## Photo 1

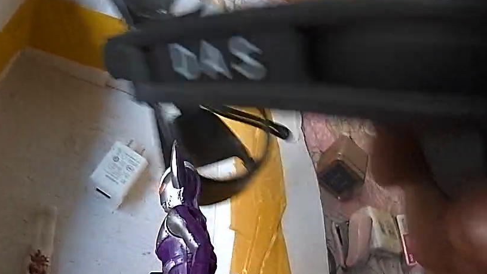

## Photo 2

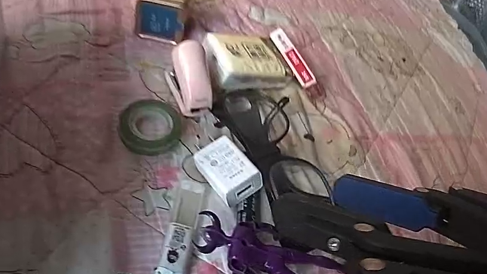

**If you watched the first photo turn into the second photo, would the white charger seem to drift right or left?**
Right

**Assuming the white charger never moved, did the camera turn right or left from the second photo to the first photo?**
Right

